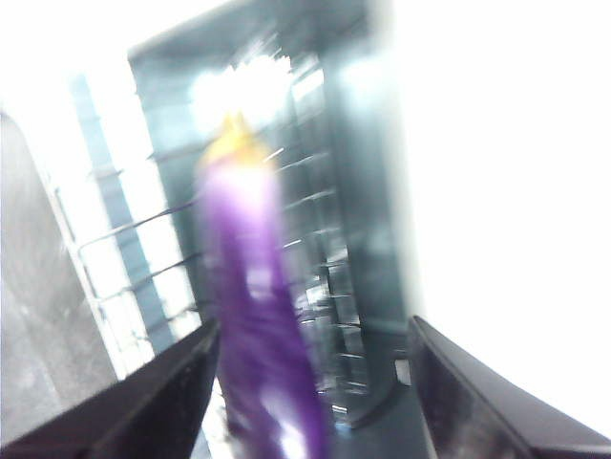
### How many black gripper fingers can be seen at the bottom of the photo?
Two

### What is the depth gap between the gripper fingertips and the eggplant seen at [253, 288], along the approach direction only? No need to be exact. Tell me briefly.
Still 5 cm.

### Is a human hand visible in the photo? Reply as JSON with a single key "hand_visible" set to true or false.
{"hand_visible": false}

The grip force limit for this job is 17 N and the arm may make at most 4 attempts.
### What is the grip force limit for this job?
17 N

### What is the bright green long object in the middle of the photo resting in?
It's purple, not green; a wire basket

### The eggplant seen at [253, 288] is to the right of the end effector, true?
No.

